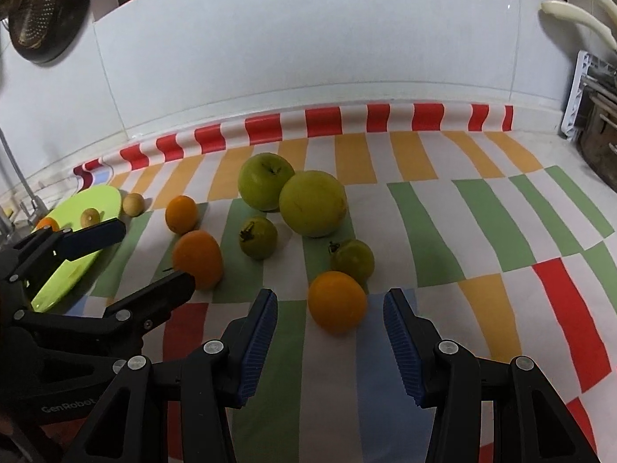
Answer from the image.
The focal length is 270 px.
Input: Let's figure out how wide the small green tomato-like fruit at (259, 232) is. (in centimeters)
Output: 2.8 centimetres
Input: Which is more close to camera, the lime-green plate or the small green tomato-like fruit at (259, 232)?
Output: The small green tomato-like fruit
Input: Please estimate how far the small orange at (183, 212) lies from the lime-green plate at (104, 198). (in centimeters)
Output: 17.2 centimetres
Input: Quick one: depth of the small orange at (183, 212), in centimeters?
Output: 21.4 centimetres
